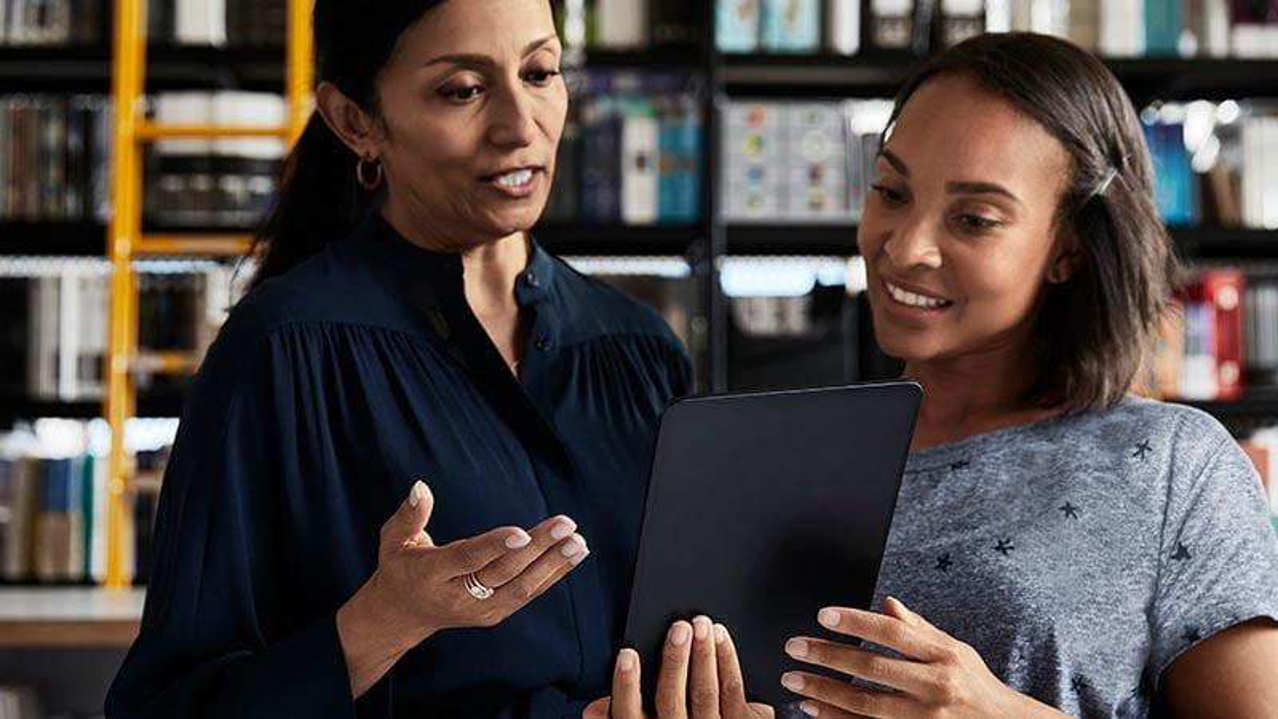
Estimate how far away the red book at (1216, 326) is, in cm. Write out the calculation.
Edge pixels: (1215, 269), (1211, 400)
Real size ~ 29.9 cm
Size in pixels = sqrt((1215 - 1211)**2 + (400 - 269)**2) = 131 px
Focal length ~ 1490 px
Distance from the camera = focal length * real size / size in pixels = 1490 * 29.9 / 131 = 340.1 cm
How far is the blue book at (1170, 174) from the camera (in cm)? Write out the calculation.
Edge pixels: (1164, 122), (1180, 225)
Real size ~ 23.6 cm
Size in pixels = sqrt((1180 - 1164)**2 + (225 - 122)**2) = 104 px
Distance from the camera = focal length * real size / size in pixels = 1490 * 23.6 / 104 = 338.1 cm
